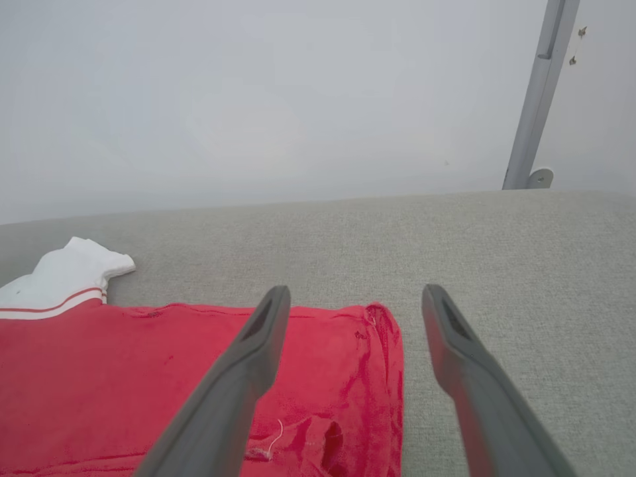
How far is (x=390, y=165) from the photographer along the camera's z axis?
0.552 m

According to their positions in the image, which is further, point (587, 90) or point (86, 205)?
point (86, 205)

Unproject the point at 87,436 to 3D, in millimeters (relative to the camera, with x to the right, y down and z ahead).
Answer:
(-164, 141, 241)

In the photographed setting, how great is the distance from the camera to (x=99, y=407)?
0.256 meters

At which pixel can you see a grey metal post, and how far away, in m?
(541, 99), 0.486 m

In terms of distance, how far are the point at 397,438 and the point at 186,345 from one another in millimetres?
180

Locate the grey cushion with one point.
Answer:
(554, 298)

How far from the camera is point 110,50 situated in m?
0.472

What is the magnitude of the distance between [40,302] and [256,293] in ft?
0.768

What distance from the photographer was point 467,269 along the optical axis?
0.976 ft

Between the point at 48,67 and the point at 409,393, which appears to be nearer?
the point at 409,393

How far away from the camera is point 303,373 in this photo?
0.242m

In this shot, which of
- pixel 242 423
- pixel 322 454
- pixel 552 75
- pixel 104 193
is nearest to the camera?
pixel 242 423

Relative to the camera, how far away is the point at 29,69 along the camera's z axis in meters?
0.502

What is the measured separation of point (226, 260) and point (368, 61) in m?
0.330

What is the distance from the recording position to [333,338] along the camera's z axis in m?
0.257

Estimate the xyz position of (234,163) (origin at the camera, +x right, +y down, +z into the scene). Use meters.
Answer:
(-0.145, -0.131, 0.583)

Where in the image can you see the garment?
(124, 371)

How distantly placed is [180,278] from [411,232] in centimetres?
24.6

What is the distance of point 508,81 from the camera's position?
0.444 m
